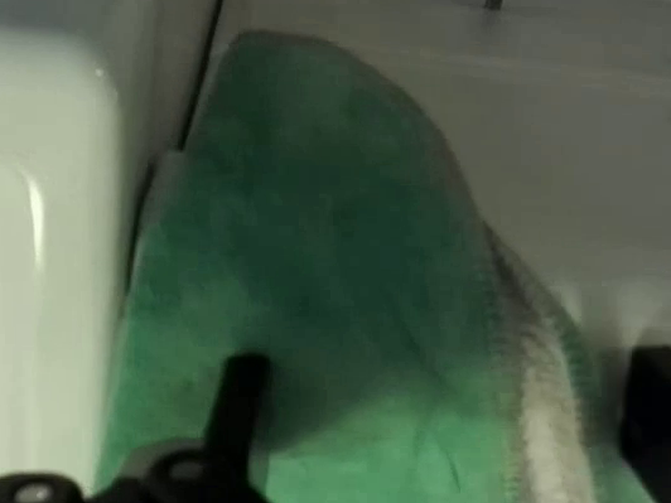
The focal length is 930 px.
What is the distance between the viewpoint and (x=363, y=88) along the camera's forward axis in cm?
15.3

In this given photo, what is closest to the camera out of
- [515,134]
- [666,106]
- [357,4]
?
[515,134]

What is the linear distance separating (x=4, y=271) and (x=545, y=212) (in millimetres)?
104

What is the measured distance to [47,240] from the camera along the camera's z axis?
0.496ft

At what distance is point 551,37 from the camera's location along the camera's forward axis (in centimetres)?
42.4

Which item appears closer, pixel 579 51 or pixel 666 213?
pixel 666 213

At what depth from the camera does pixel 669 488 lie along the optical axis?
15.5 cm

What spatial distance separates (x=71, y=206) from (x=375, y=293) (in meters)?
0.05

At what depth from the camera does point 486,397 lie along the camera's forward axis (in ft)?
0.49

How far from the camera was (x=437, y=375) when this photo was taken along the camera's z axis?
147mm

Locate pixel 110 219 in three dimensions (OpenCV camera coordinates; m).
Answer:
(-0.038, -0.005, 0.153)

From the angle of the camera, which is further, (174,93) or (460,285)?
(174,93)

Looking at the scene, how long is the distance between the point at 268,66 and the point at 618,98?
0.19 m

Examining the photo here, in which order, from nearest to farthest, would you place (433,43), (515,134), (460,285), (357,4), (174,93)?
(460,285) → (174,93) → (515,134) → (433,43) → (357,4)

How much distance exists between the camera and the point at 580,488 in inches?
6.33

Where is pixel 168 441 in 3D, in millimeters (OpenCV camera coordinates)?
(-23, 26, 124)

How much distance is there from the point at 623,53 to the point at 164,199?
1.019 feet

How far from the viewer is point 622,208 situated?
0.656 feet

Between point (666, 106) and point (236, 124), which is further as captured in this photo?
point (666, 106)

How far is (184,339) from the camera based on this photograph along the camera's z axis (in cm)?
15.1

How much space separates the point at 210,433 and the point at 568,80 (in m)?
0.25

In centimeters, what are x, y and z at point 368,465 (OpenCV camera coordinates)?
(0.5, 3.6, 15.3)

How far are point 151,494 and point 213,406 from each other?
2.7cm
